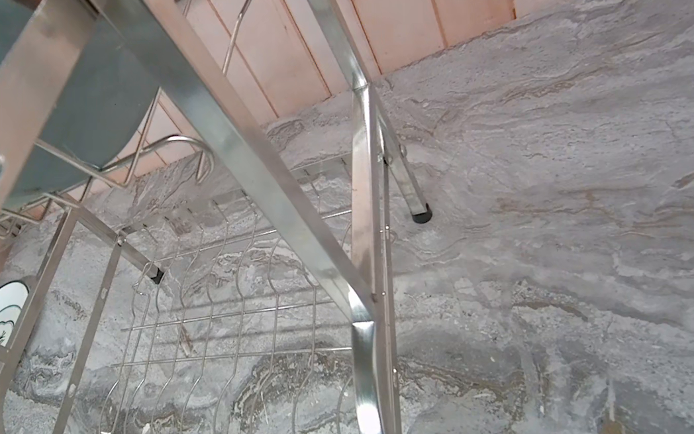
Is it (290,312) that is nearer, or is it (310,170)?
(290,312)

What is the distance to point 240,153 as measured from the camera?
0.14m

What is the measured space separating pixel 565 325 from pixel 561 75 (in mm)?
218

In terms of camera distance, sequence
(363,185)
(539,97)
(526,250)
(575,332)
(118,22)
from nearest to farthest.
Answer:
(118,22) → (363,185) → (575,332) → (526,250) → (539,97)

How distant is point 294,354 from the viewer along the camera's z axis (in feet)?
1.30

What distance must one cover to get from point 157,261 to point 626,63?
0.49 m

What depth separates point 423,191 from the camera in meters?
0.45

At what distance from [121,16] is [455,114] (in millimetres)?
414

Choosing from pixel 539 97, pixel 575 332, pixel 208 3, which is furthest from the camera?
pixel 208 3

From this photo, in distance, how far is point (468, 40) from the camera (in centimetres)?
53.6

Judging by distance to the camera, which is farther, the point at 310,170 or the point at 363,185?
the point at 310,170

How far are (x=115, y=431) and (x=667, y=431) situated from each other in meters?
0.43

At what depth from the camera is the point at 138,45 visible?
0.346ft

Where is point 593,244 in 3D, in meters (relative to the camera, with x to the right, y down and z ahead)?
(0.156, 0.018, 0.371)

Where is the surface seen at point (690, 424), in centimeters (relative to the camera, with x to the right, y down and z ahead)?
(16.9, 10.2, 30.2)

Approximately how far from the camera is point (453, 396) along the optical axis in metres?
0.34

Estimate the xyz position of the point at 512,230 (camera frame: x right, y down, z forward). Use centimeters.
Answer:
(11.6, 1.0, 39.6)

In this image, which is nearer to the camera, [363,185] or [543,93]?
[363,185]

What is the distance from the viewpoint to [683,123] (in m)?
0.40

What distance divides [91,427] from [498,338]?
1.323 ft

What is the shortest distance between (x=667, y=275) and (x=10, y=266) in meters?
0.89

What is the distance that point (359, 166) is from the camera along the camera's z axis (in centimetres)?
27.8

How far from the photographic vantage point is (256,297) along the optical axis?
445 millimetres
